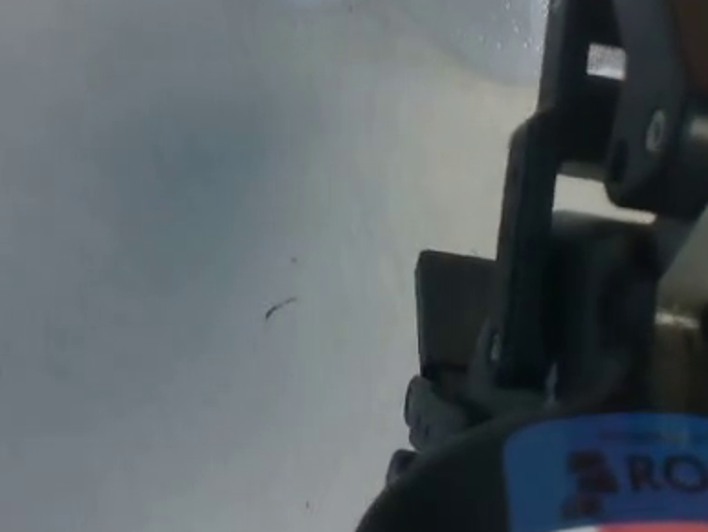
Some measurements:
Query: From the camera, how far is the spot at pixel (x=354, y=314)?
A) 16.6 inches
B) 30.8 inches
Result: A) 16.6 inches
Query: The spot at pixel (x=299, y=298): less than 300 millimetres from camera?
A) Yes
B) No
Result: B) No
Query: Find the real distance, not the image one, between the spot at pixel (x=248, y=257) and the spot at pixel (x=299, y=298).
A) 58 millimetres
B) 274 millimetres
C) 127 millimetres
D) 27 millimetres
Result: D) 27 millimetres
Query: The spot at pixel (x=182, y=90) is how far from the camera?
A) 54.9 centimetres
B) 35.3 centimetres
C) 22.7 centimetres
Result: B) 35.3 centimetres
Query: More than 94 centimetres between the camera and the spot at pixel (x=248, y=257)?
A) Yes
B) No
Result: B) No
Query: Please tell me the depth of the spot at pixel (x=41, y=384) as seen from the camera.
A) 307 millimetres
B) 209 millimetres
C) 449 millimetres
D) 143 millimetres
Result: C) 449 millimetres
